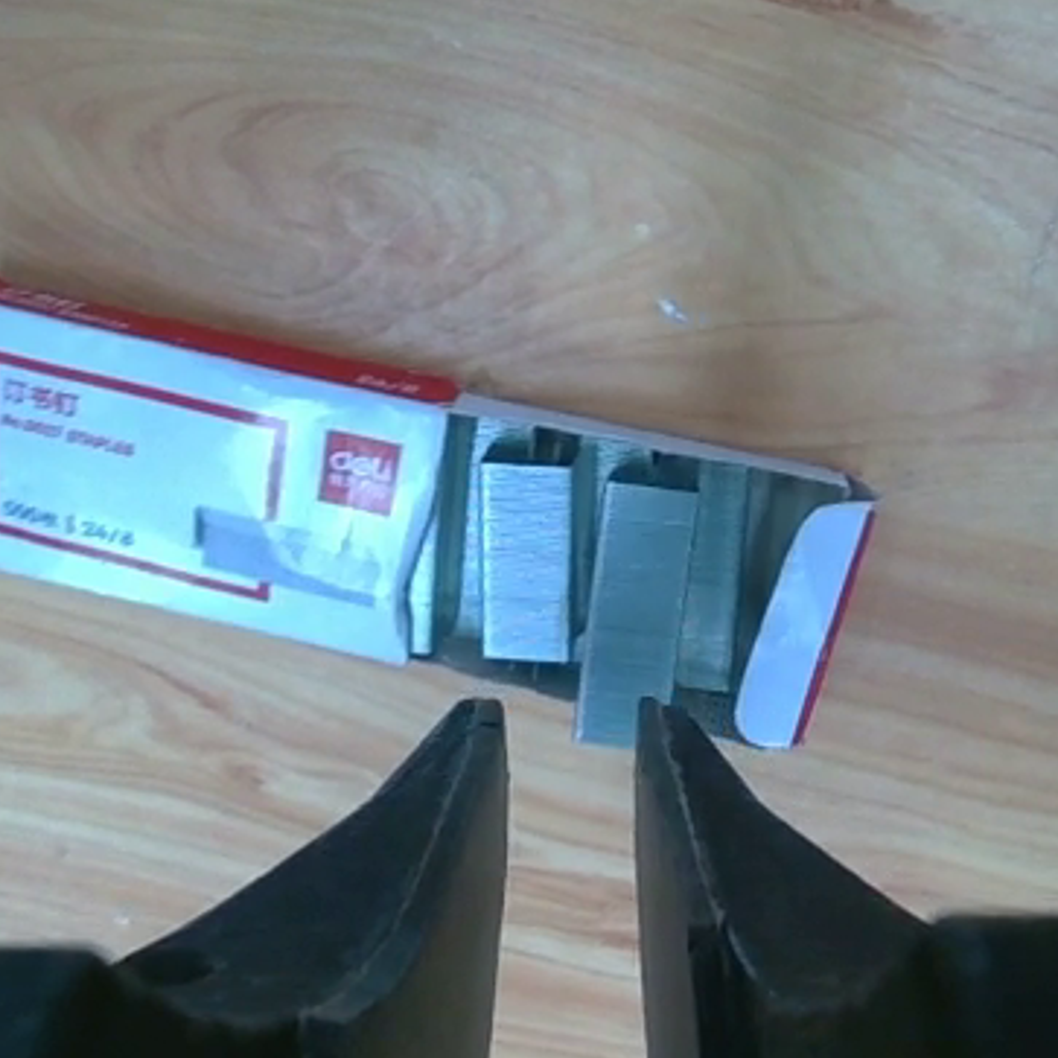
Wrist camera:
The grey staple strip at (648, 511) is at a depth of 16.2 centimeters.
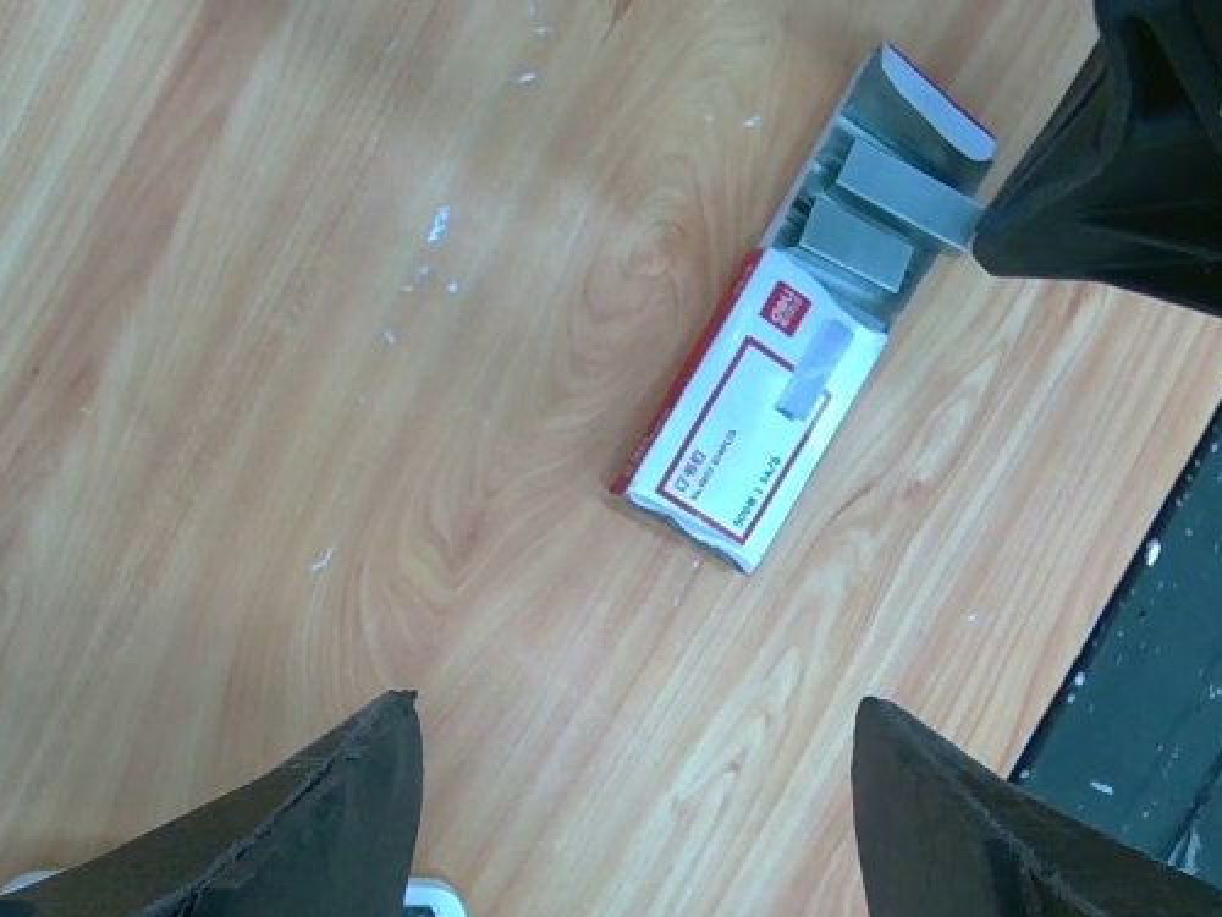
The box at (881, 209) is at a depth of 25.2 centimeters.
